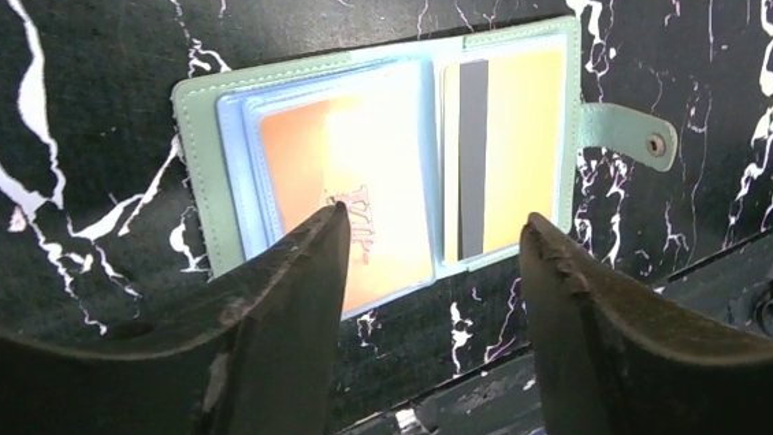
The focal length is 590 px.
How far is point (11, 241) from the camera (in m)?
0.171
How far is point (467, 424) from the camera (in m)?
0.304
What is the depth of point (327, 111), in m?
0.197
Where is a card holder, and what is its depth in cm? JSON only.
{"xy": [391, 127], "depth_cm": 21.1}
